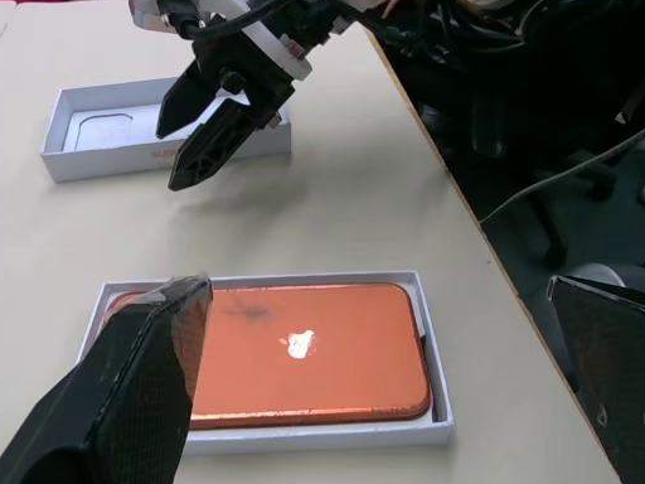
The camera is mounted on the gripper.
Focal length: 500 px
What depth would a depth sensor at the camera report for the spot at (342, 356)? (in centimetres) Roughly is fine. About 23 centimeters
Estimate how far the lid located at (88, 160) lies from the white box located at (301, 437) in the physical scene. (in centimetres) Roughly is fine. About 27 centimeters
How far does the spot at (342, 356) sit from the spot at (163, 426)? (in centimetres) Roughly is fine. About 16 centimeters
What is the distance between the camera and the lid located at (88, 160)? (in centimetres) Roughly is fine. About 37 centimeters
